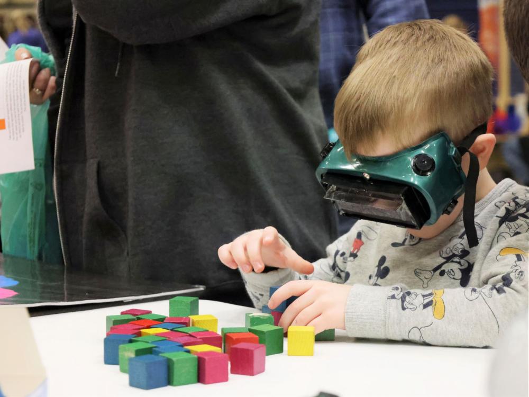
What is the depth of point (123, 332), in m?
1.422
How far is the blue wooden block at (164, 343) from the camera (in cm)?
136.9
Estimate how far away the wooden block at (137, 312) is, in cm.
153.5
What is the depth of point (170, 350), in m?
1.349
